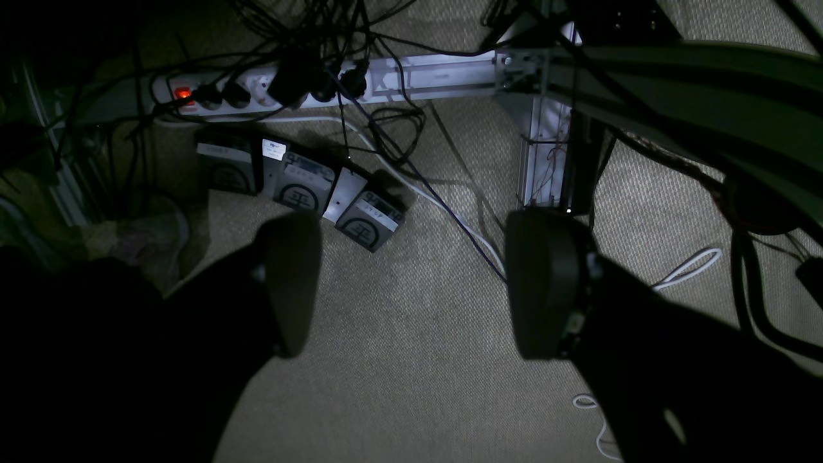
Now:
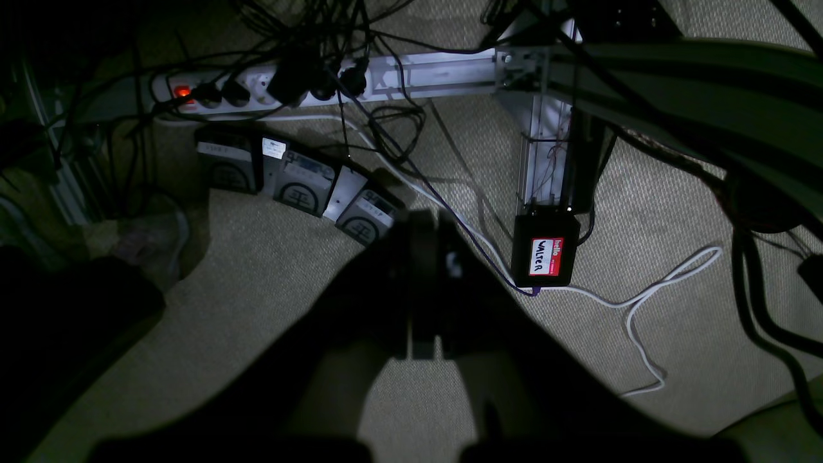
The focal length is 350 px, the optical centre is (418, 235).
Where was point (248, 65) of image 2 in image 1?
[248, 66]
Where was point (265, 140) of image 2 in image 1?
[265, 141]
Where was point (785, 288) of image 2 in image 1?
[784, 290]
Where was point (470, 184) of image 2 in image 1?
[470, 186]
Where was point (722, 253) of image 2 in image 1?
[721, 254]
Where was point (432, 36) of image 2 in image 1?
[432, 38]
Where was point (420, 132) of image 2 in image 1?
[420, 134]
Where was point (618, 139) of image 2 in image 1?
[618, 141]
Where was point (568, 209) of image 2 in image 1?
[568, 211]
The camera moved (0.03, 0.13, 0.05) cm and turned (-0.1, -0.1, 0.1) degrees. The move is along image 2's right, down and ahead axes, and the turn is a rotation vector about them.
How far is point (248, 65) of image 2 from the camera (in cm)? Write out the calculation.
Same point in image 1: (248, 66)
Lens distortion: small
Without the rotation = (248, 66) rotated by (0.1, 0.1, -0.1) degrees = (248, 66)
Shift in y = 66 - 65 = 1 px, too small to triangulate
Estimated depth: about 47.3 cm
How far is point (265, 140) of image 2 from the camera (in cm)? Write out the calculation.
Same point in image 1: (265, 141)
Lens distortion: small
Without the rotation = (265, 141) rotated by (0.1, 0.1, -0.1) degrees = (265, 141)
Shift in y = 141 - 140 = 1 px, too small to triangulate
Estimated depth: about 58.1 cm
